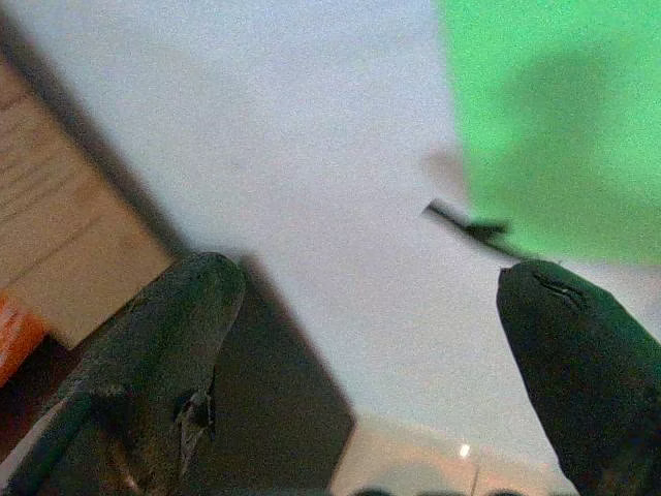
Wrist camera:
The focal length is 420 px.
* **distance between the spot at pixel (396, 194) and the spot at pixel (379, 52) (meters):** 0.121
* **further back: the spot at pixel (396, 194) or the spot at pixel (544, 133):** spot at pixel (396, 194)
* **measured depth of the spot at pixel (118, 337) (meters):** 0.066
